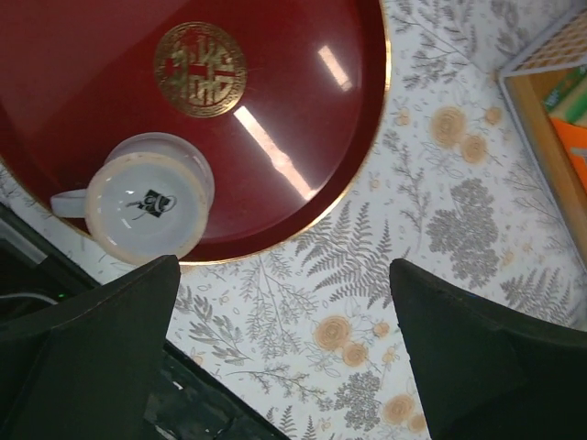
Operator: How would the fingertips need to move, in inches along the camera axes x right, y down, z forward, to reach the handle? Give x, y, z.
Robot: [-5.5, -1.2, 3.1]
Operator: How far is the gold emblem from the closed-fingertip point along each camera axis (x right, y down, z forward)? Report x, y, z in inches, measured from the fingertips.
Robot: [-2.6, -5.4, 5.1]
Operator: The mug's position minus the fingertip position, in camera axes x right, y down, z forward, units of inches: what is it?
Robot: [-3.2, -1.1, 2.3]
